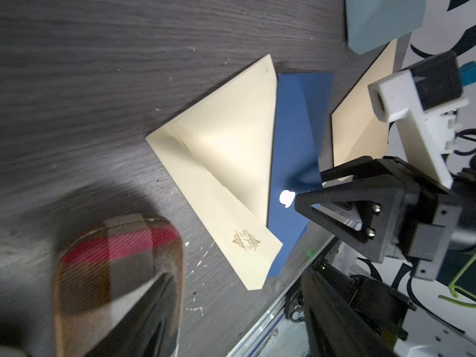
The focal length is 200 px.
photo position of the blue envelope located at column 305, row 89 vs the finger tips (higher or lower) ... Higher.
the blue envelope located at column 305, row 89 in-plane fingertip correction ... 6.6 centimeters right, 6.7 centimeters up.
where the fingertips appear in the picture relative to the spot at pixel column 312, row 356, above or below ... Above.
